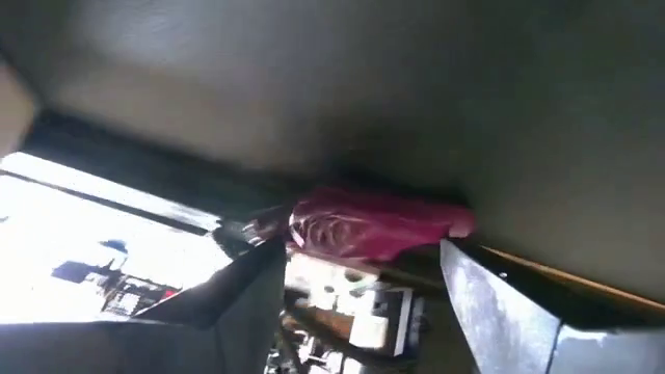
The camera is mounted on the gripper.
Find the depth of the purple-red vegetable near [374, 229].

About 10.2 cm

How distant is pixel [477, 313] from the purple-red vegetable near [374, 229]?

About 3.6 cm

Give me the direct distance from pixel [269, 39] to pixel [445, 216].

About 7.0 cm

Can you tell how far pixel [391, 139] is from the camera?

About 8.9 cm

